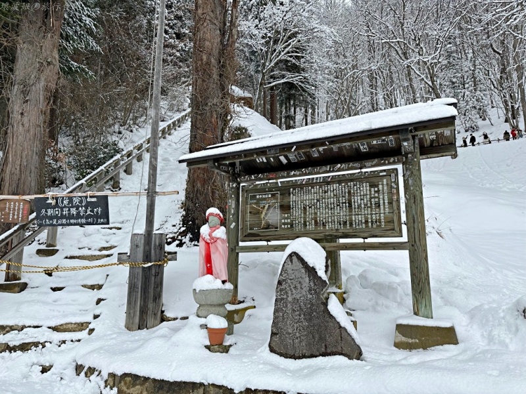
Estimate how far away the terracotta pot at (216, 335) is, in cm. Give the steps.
Edges: (206, 328), (227, 328)
Real size ≈ 25.5 cm
Size in pixels = 227 − 206 = 21 px
Focal length ≈ 350 px
Distance from the camera = focal length × real size ÷ size in pixels = 350 × 25.5 ÷ 21 = 425.0 cm
